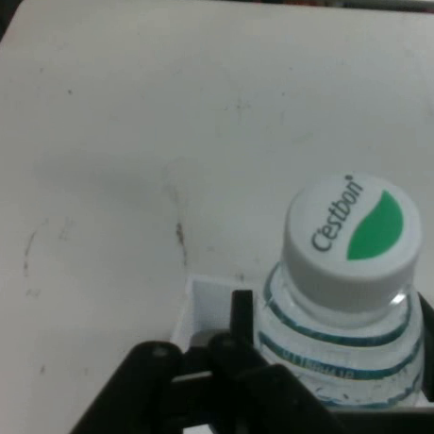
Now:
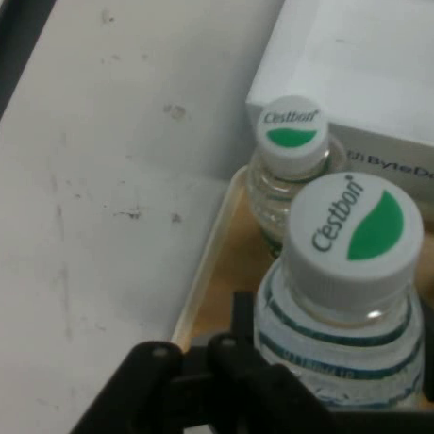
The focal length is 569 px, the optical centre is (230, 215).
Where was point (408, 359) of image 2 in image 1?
moved
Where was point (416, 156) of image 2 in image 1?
out of view
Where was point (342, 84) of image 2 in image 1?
out of view
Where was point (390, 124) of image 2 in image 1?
out of view
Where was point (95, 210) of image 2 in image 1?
out of view
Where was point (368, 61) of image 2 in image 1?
out of view
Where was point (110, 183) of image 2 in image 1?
out of view
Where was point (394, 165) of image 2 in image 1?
out of view
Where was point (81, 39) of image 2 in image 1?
out of view
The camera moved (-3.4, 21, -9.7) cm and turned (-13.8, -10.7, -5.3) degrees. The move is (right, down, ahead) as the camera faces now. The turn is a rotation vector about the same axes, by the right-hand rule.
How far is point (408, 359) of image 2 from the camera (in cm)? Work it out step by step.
In image 1: it moved, so can't triangulate
Depth by eye ≈ 14.6 cm
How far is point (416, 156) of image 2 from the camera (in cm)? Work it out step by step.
In image 1: out of view, so can't triangulate
Depth by eye ≈ 36.3 cm
